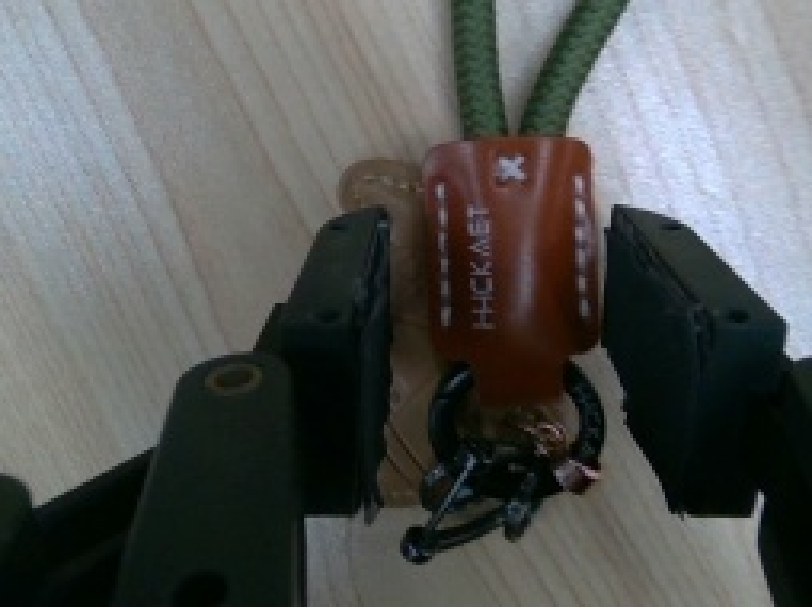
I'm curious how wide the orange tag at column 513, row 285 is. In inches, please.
That'd be about 0.8 in.

